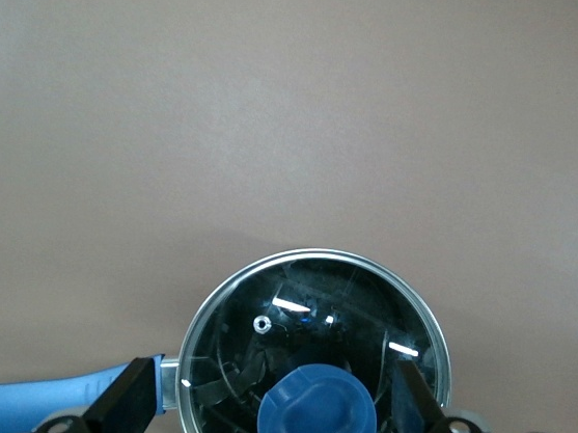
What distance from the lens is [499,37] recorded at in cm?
33.6

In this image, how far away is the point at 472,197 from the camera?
33.6 centimetres

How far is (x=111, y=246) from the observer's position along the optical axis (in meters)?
0.339

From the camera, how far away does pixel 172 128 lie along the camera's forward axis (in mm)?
338

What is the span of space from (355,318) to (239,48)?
0.237m

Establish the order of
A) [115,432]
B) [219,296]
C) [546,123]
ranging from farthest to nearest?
1. [546,123]
2. [219,296]
3. [115,432]

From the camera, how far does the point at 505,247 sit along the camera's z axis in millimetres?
336

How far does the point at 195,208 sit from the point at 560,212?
31.1 centimetres

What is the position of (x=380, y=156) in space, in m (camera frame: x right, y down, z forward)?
(0.077, -0.051, 0.337)

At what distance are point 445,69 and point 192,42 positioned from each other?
215 mm

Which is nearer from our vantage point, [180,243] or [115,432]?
[115,432]

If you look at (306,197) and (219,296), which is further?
(306,197)

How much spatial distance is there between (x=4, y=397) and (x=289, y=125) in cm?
26.8

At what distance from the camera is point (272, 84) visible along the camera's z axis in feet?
1.107

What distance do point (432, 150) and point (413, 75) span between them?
65 millimetres

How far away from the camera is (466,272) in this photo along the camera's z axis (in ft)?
1.104

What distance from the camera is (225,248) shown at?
1.109ft

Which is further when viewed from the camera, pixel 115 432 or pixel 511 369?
pixel 511 369

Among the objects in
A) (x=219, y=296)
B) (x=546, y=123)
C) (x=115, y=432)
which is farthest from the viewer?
(x=546, y=123)

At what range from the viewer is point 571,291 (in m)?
0.336

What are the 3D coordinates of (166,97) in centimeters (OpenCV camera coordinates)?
(-10.2, -10.0, 33.8)

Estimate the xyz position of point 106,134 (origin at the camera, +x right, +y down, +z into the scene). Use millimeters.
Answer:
(-152, -68, 339)

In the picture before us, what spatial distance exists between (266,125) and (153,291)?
16.8 centimetres
